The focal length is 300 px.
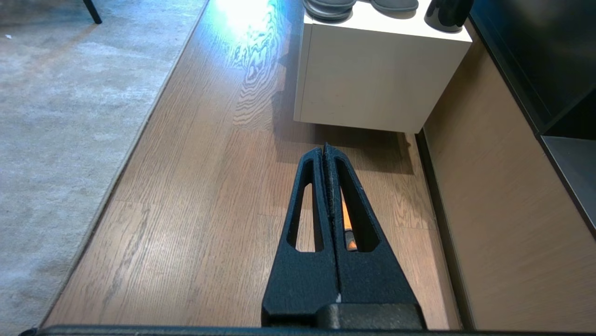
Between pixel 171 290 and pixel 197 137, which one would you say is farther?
pixel 197 137

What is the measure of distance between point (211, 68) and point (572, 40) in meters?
1.048

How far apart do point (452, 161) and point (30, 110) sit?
4.184 ft

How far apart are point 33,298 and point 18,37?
42.13 inches

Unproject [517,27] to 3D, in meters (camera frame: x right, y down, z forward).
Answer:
(0.461, -0.288, 0.614)

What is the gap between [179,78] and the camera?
110.5 centimetres

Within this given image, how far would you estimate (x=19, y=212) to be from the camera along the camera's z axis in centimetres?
74.0

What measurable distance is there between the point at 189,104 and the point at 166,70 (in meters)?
0.205

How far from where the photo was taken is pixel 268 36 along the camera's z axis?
1330 mm

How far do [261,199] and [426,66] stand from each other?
0.543 metres

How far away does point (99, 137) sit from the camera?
35.47 inches

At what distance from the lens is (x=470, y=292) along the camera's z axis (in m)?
0.672

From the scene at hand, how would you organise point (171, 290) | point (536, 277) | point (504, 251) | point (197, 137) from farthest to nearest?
1. point (197, 137)
2. point (171, 290)
3. point (504, 251)
4. point (536, 277)

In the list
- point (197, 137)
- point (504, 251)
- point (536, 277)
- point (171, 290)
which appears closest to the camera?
point (536, 277)

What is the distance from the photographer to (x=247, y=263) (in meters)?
0.723

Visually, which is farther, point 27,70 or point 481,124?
point 27,70

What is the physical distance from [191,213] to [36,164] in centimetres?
46.6

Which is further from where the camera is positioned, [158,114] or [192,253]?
[158,114]

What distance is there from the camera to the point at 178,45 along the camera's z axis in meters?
1.215

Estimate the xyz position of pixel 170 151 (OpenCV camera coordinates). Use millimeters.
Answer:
(-380, -45, 901)

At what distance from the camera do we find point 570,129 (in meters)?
0.520

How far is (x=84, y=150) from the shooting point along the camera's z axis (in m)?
0.868

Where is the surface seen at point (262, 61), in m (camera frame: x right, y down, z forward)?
(-0.138, -0.427, 1.217)
